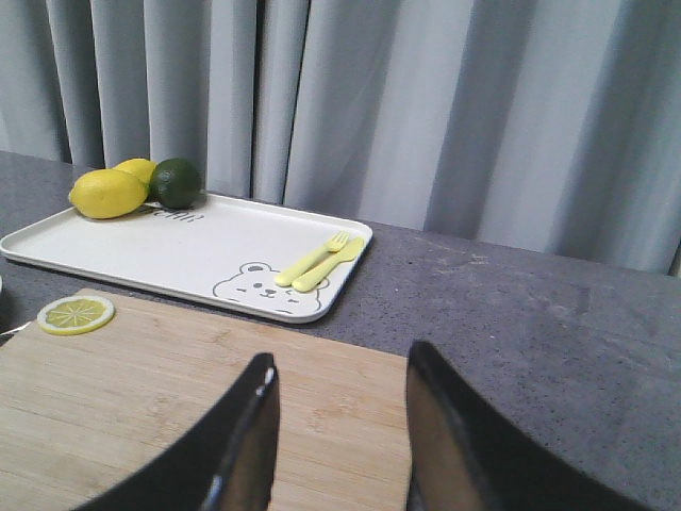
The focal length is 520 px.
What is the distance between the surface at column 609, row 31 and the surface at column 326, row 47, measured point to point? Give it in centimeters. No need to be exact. 34 centimeters
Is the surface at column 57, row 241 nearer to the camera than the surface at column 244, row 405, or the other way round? The surface at column 244, row 405
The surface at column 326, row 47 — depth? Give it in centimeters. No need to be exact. 70 centimeters
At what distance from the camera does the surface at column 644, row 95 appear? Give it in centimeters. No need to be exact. 67 centimeters
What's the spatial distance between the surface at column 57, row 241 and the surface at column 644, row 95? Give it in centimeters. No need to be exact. 73 centimeters
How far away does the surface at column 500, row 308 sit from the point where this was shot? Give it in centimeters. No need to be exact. 57 centimeters
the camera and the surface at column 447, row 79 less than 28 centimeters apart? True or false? False
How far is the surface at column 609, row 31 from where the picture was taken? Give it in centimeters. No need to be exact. 62 centimeters
